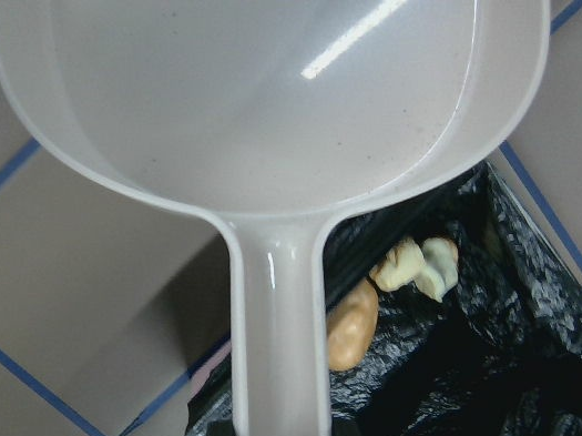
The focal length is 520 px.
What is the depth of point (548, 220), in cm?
51.8
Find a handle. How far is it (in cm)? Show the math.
Location: (281, 376)
Endpoints: (233, 378), (327, 374)
Span in pixels = √((327 - 233)² + (378 - 374)²) = 94 px
Real span ≈ 2.9 cm
Depth = focal length · real span / span in pixels = 520 · 2.9 / 94 = 16.0 cm
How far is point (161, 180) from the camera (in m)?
0.221
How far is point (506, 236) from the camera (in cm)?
45.4
